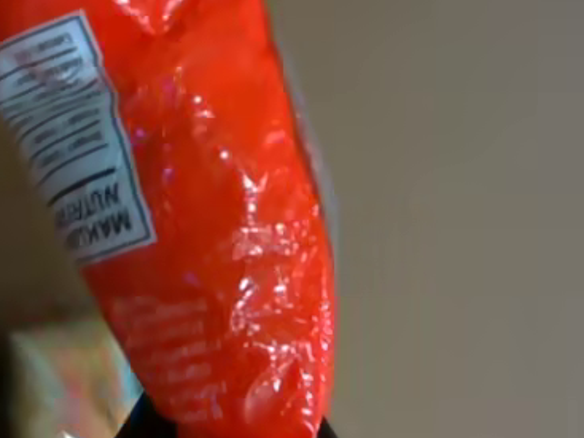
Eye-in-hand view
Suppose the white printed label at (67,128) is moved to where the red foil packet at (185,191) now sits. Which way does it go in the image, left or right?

right

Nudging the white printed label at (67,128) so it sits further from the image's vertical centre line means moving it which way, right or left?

left

